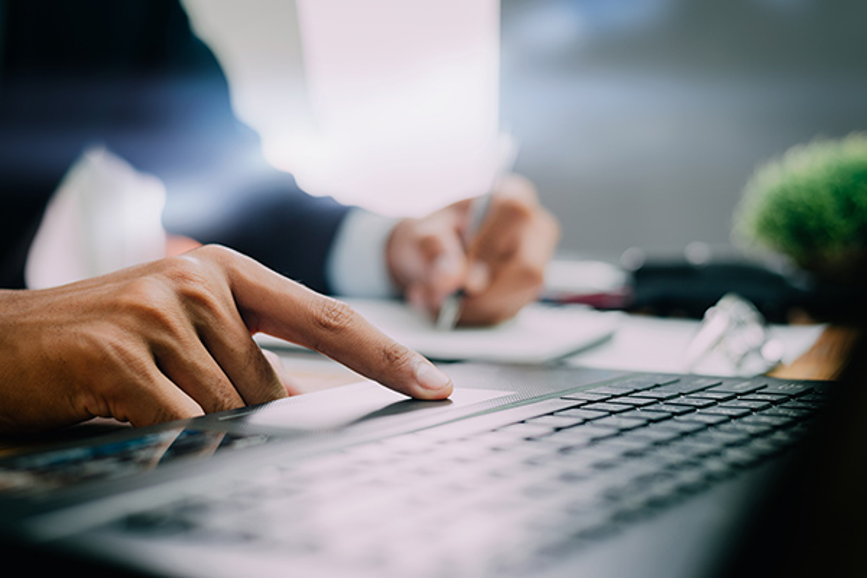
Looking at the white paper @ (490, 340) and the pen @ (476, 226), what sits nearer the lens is the white paper.
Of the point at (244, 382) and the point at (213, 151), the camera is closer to the point at (244, 382).
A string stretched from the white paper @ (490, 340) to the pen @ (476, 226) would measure 0.13 m.
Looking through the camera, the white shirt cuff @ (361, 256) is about 0.78 m away.
